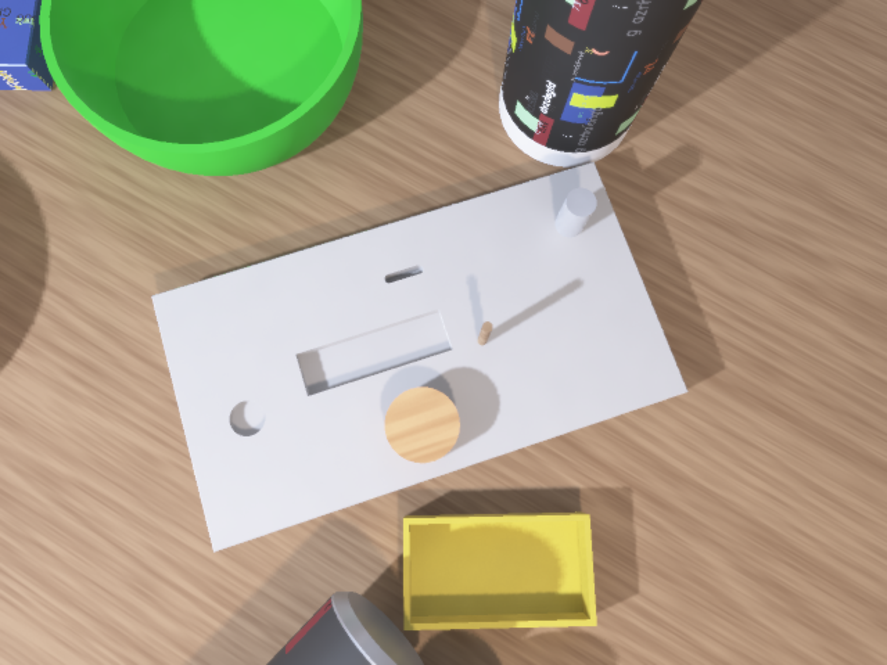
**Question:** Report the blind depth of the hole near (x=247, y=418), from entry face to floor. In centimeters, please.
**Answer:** 0.4 cm

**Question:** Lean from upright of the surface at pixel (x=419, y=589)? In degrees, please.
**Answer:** 90 degrees

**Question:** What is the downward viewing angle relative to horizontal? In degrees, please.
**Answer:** 78 degrees

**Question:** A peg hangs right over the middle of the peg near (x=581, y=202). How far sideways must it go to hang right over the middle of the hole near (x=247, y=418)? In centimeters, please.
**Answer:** 17.2 cm

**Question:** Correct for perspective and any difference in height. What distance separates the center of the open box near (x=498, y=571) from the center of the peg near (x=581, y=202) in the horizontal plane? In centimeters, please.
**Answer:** 15.9 cm

